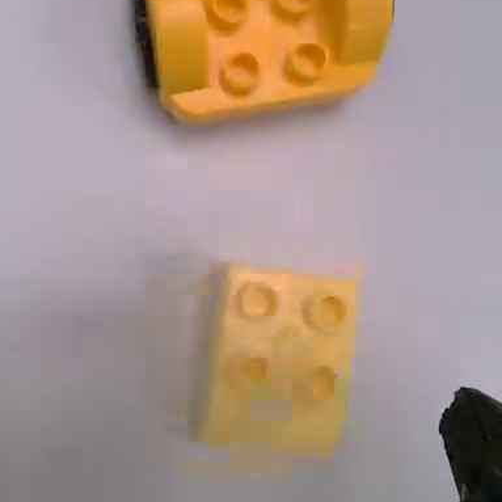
Q1. Width of the yellow block please.
A. 23 mm B. 16 mm C. 33 mm D. 11 mm
A1. C

Q2. The yellow block — depth?
A. 61 mm B. 118 mm
A2. B

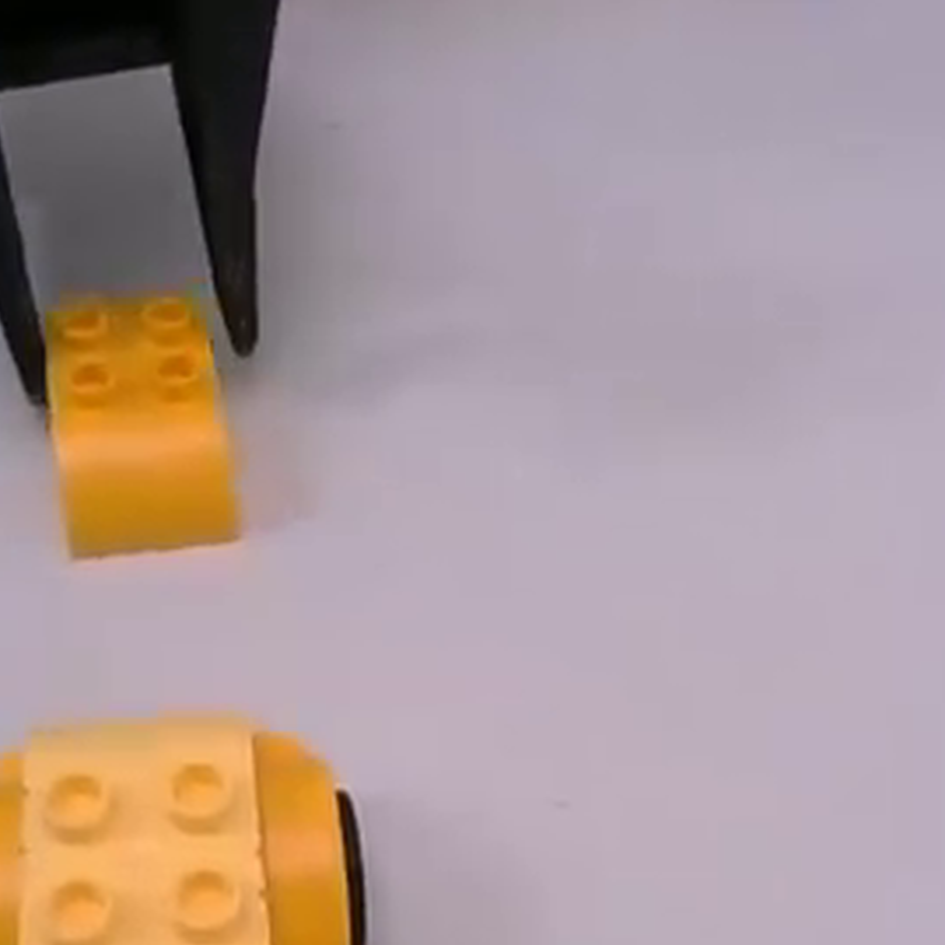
Q3. The yellow block — depth?
A. 150 mm B. 249 mm
A3. B

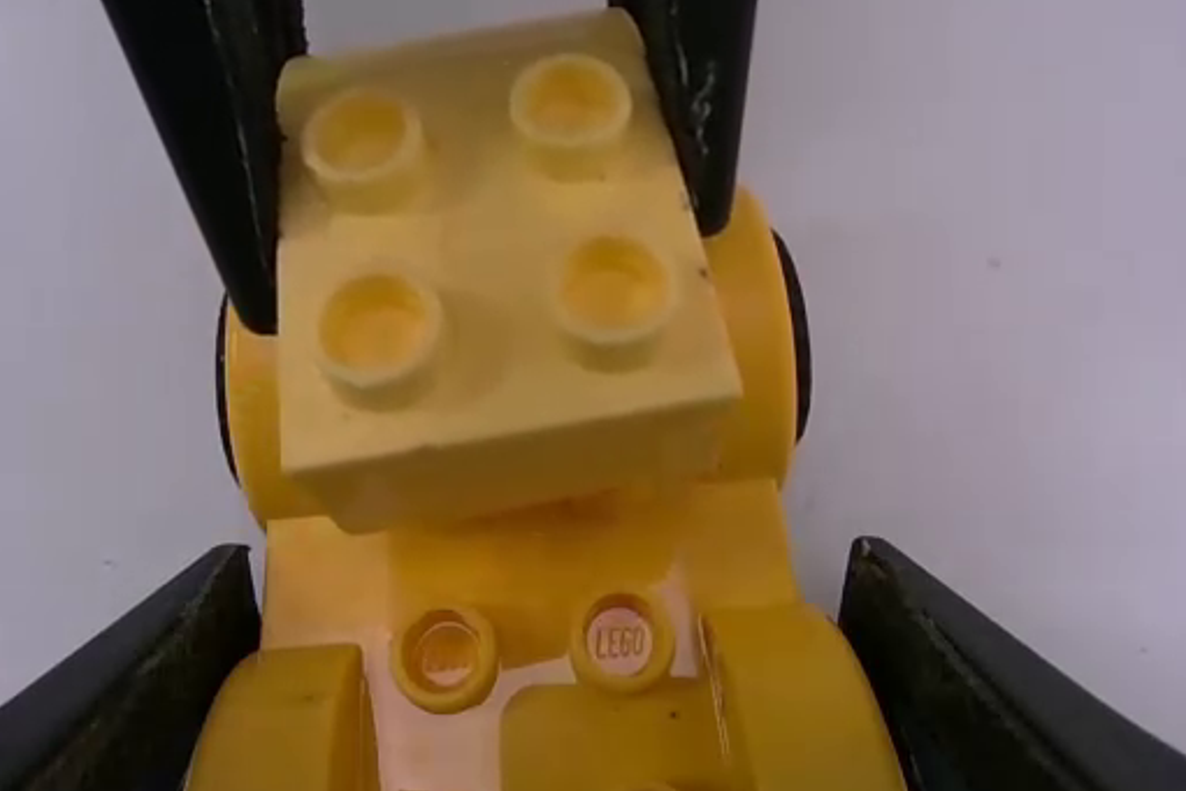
Q4. The pale block — depth?
A. 123 mm B. 74 mm
A4. B

